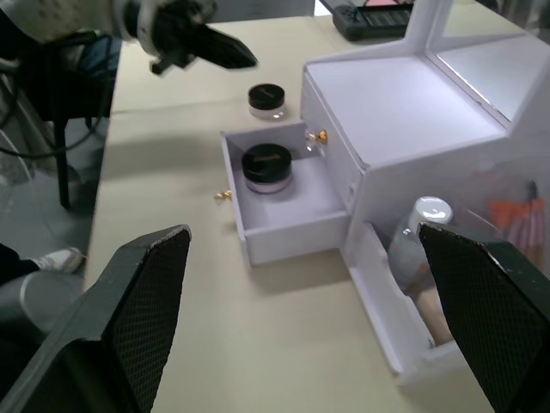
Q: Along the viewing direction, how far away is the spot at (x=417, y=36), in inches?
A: 13.4 inches.
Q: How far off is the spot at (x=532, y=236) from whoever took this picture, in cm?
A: 27.6 centimetres.
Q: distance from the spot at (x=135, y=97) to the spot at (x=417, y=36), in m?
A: 0.395 metres.
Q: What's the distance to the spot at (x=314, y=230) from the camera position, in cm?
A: 29.3 centimetres.
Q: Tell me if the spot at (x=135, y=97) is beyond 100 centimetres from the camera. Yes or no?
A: No.
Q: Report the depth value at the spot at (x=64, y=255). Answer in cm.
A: 117.3 centimetres.
